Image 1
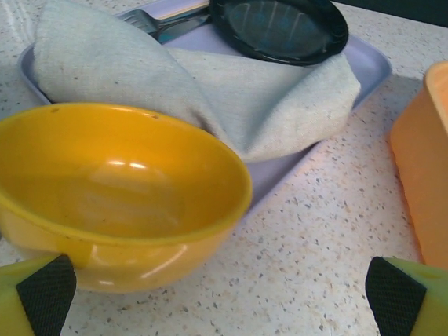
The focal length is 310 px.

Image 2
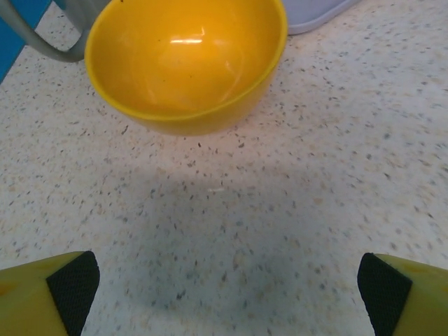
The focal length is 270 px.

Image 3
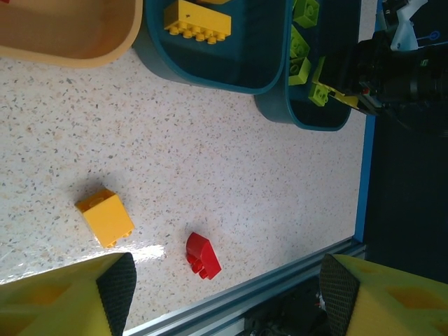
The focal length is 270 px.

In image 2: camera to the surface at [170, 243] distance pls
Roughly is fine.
16 cm
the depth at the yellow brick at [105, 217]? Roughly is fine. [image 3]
23 cm
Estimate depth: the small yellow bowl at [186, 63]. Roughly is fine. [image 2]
19 cm
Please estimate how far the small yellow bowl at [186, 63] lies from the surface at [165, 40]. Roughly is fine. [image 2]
2 cm
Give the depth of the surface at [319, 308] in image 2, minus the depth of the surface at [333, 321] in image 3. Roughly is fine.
6 cm
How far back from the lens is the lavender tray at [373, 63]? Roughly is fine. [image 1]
34 cm
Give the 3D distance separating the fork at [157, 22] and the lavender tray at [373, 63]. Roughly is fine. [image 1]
24 cm
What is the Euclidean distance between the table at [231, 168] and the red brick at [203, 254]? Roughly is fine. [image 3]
12 cm
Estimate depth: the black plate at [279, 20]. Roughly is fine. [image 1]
33 cm
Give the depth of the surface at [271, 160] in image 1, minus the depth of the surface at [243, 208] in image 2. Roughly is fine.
7 cm
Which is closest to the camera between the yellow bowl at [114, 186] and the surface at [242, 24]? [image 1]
the yellow bowl at [114, 186]
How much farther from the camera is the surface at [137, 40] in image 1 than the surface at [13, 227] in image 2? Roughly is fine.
4 cm
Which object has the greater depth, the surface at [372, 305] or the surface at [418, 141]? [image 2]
the surface at [418, 141]
